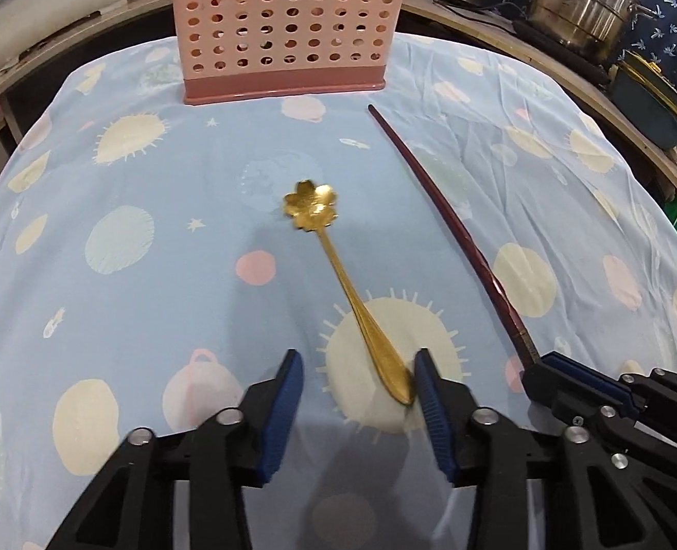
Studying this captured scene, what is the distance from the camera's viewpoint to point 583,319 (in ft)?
0.483

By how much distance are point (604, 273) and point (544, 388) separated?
12.1 cm

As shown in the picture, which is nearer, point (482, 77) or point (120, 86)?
point (120, 86)

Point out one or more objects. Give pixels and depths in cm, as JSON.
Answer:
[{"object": "tablecloth", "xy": [150, 300], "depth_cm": 13.1}]

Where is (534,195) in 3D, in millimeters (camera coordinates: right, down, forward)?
(145, -60, 198)

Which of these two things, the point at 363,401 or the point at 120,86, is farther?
the point at 120,86

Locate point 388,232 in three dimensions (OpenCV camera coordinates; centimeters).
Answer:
(2.6, -2.2, 16.5)

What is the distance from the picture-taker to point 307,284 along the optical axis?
0.474 feet

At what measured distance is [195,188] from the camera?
0.169 meters

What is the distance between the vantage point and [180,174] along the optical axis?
0.174 metres

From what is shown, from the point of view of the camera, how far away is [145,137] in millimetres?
189

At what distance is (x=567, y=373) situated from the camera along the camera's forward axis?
11.6 cm

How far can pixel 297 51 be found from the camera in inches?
8.09

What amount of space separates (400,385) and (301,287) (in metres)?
0.061

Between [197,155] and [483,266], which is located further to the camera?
[197,155]

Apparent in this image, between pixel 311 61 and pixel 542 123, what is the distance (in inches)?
9.80

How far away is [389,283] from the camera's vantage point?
0.149 m

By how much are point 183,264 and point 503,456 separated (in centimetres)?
15.1
